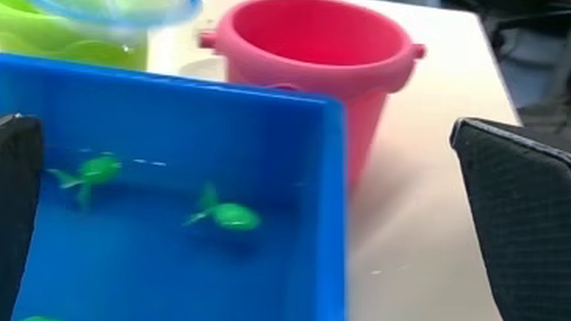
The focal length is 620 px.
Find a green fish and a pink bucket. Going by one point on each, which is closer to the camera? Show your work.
Green fish: at (235, 216), depth ≈ 31.3 cm
Pink bucket: at (315, 44), depth ≈ 38.3 cm
Comparison: 31.3 < 38.3
Closer: green fish
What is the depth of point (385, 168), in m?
0.395
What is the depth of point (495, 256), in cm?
8.8
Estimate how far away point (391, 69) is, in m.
0.317
